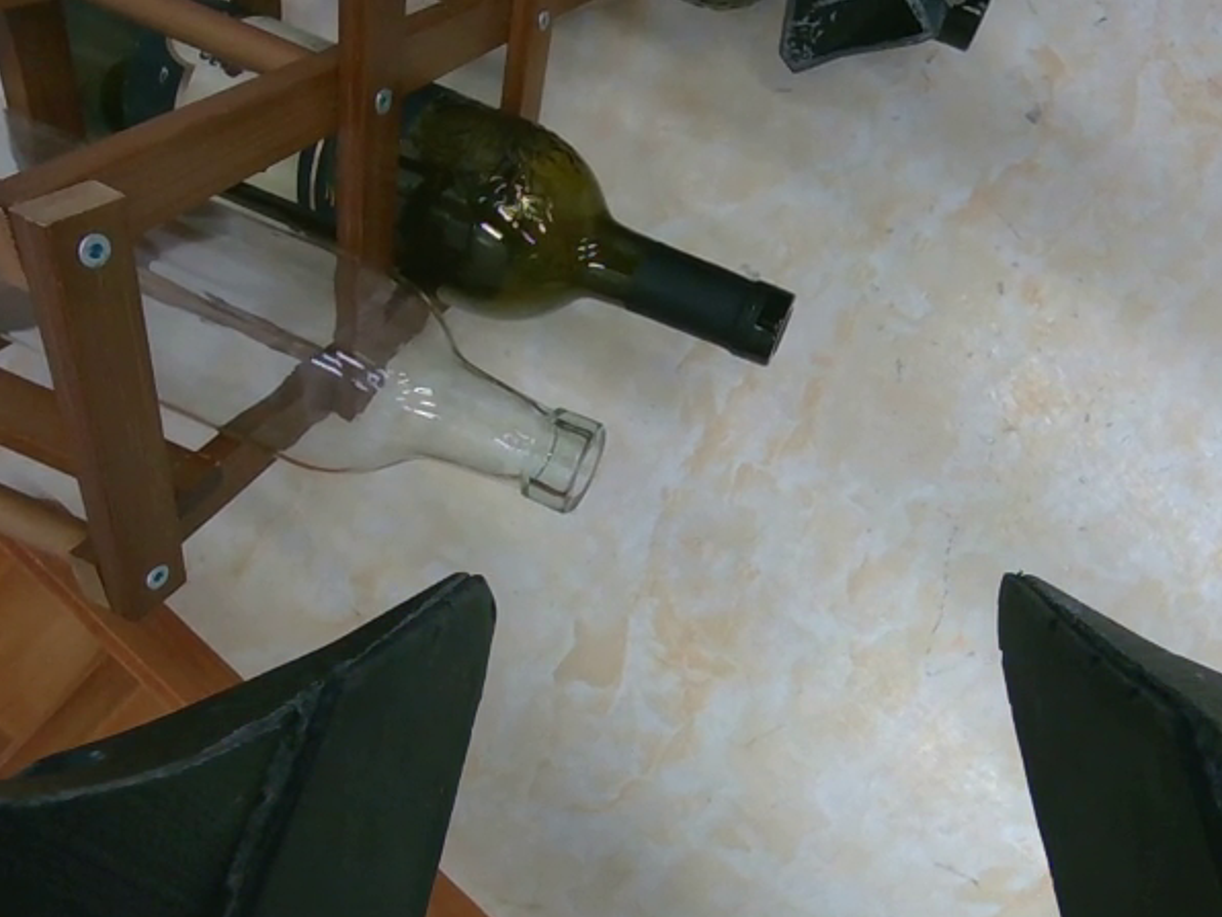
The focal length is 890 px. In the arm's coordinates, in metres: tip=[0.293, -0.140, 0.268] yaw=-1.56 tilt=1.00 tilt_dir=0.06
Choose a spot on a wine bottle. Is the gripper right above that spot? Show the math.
Wine bottle: pixel (511, 243)
Going straight down, the gripper lands at: (778, 597)
Gap right in the picture ~ -0.093 m
Gap up in the picture ~ 0.125 m
Picture right, in the arm's axes = (cos(yaw), sin(yaw)) = (cos(-1.56), sin(-1.56)) = (0.011, -1.000)
Picture up, in the arm's axes = (-sin(yaw), cos(yaw)) = (1.000, 0.011)
Move = gap right * picture right + gap up * picture up = -0.093 * (0.011, -1.000) + 0.125 * (1.000, 0.011) = (0.124, 0.094) m
Goal = tip + move = (0.293, -0.140) + (0.124, 0.094) = (0.417, -0.046) m
Distance to move = sqrt(0.124**2 + 0.094**2) = 0.156 m
Lined up (within 0.02 m)? 0.156 >= 0.02, so no
